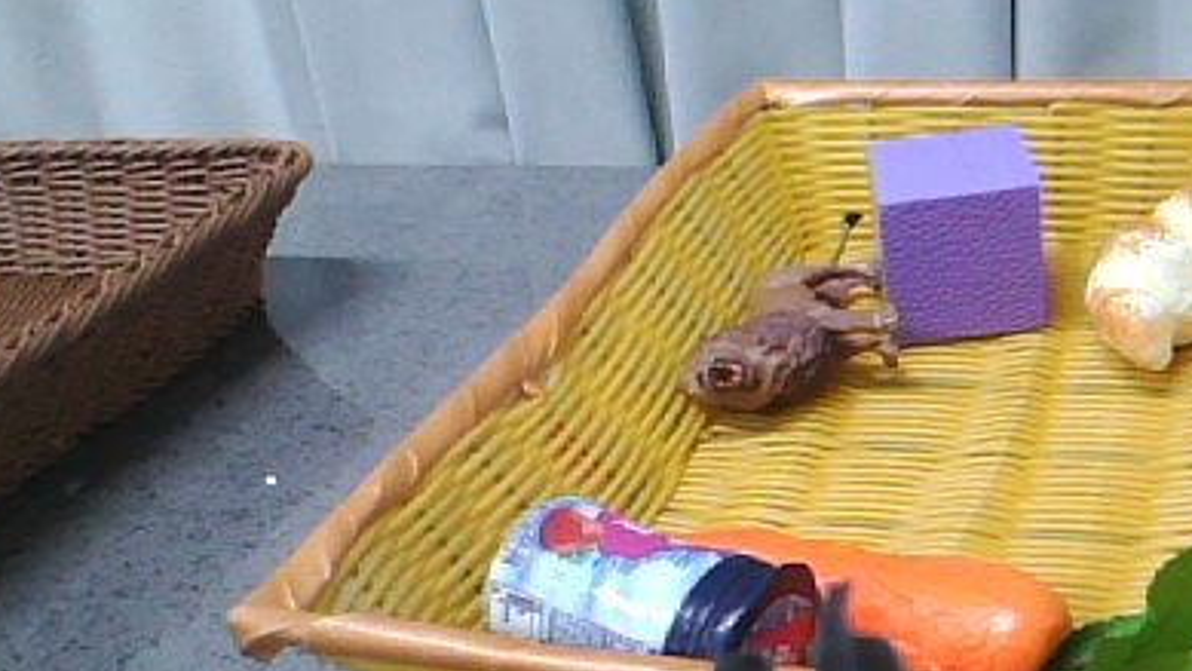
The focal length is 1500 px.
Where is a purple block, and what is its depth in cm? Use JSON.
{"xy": [957, 194], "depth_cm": 53.9}
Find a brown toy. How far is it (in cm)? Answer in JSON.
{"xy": [767, 363], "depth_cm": 51.8}
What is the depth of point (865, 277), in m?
0.569
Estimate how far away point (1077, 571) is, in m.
0.442
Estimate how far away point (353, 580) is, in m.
0.374
